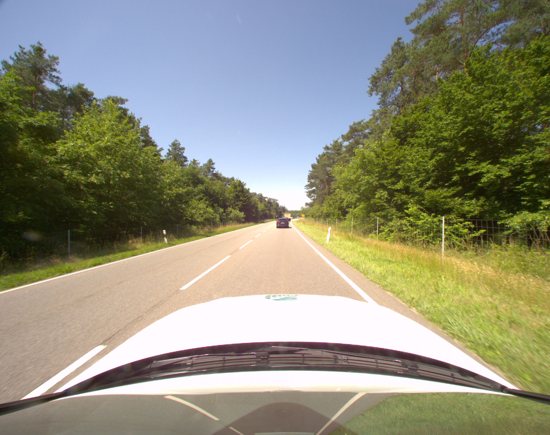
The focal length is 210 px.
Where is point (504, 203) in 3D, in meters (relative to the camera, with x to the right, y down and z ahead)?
(13.09, -0.73, 11.95)

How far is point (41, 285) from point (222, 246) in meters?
6.78

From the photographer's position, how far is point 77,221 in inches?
553

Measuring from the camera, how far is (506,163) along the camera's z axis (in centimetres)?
940

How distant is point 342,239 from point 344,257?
6059mm

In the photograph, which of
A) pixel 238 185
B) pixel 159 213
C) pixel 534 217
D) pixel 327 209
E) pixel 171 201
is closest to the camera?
pixel 534 217

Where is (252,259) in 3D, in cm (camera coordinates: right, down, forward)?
(-97, 157, 765)

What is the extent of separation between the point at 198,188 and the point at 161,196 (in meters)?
16.7

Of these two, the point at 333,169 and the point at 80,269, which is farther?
the point at 333,169

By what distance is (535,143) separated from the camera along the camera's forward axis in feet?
27.8

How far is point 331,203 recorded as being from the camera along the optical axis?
3875 cm

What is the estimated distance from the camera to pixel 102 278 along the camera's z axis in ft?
17.6

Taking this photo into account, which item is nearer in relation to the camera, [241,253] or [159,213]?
[241,253]

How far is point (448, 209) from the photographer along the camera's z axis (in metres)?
11.8

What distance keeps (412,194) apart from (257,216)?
203ft

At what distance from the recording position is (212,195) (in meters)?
47.1

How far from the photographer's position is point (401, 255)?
7486 millimetres

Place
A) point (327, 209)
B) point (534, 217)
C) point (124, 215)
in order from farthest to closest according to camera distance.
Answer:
point (327, 209), point (124, 215), point (534, 217)

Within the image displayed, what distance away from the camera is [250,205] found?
2280 inches

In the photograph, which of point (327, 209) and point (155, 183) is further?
point (327, 209)

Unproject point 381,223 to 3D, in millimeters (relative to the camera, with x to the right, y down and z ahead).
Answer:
(7350, 497, 14765)

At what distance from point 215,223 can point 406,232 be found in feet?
94.1

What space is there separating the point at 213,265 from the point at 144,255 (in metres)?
4.43
